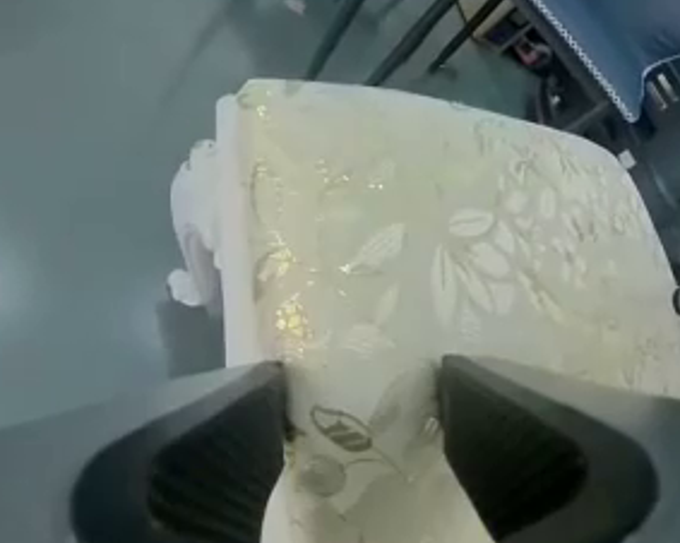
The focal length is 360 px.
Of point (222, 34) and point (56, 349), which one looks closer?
point (56, 349)

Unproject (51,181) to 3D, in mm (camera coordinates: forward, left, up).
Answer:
(439, 418, 111)

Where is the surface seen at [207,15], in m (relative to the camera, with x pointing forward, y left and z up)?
(0.610, 0.284, 0.517)

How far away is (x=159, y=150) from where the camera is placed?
0.518 meters

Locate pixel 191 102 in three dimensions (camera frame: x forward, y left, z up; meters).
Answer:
(0.556, 0.262, 0.283)

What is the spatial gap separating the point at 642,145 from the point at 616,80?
1.583 feet

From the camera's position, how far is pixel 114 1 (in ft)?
1.717

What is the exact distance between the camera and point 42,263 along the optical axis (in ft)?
1.372

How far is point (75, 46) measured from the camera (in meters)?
0.480

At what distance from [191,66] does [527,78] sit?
4.013ft

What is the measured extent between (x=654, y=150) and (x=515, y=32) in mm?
681

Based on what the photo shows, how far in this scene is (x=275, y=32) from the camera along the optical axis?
2.213 ft

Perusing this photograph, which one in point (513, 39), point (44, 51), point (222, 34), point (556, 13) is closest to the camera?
point (556, 13)

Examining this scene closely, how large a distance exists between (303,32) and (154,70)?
361 millimetres

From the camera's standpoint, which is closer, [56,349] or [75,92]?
[56,349]

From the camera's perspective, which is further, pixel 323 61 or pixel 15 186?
pixel 323 61

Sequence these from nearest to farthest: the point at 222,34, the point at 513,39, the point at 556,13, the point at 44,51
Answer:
the point at 556,13 < the point at 44,51 < the point at 222,34 < the point at 513,39

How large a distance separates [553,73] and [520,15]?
0.238 meters

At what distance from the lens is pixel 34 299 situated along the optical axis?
40.7 cm

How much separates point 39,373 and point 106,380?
0.287ft

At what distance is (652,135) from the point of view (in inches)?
27.97

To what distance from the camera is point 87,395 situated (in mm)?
417

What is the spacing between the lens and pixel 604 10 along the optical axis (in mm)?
532
